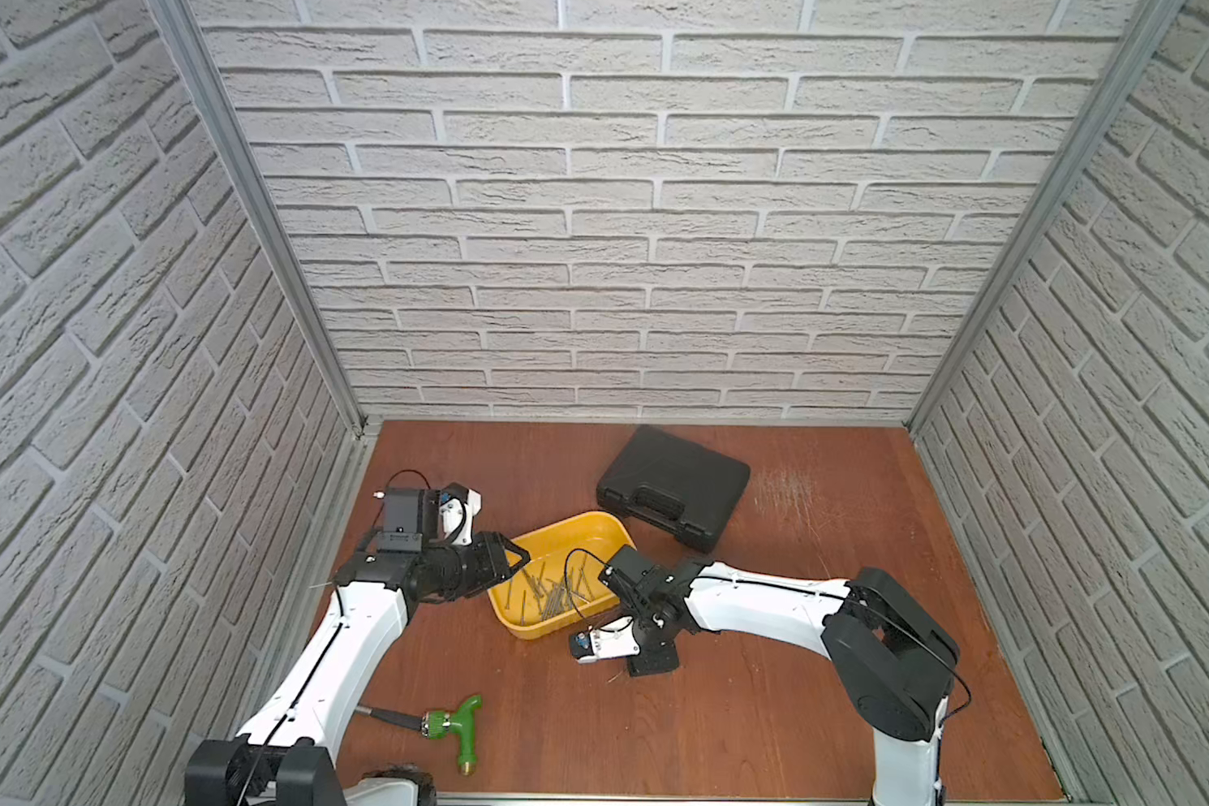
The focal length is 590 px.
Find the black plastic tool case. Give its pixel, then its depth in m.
(691, 489), 1.045 m
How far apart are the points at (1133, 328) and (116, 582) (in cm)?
126.5
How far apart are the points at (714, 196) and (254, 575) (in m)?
0.929
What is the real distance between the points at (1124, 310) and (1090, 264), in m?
0.098
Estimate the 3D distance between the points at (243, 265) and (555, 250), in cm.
47.6
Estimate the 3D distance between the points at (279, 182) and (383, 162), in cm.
16.8
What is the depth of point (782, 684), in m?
0.891
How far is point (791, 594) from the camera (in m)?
0.570
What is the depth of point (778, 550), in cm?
105.9
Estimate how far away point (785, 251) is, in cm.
97.8
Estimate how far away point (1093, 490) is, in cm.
81.4
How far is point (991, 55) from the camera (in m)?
0.763
